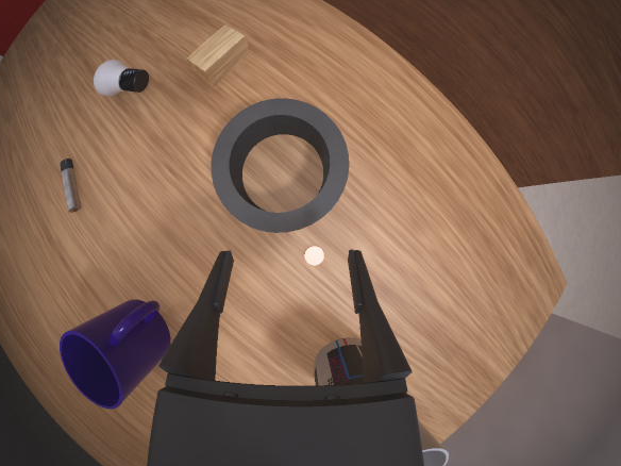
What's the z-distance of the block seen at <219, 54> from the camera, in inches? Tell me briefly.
The camera sees the block seen at <219, 54> at a depth of 7.6 inches.
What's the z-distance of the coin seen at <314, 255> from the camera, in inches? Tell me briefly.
The camera sees the coin seen at <314, 255> at a depth of 9.3 inches.
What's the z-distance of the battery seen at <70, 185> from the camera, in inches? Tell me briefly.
The camera sees the battery seen at <70, 185> at a depth of 8.1 inches.
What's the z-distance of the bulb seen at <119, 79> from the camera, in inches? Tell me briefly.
The camera sees the bulb seen at <119, 79> at a depth of 7.3 inches.
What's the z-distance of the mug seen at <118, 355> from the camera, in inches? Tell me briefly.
The camera sees the mug seen at <118, 355> at a depth of 5.8 inches.
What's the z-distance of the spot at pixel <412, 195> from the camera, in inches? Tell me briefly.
The camera sees the spot at pixel <412, 195> at a depth of 9.4 inches.
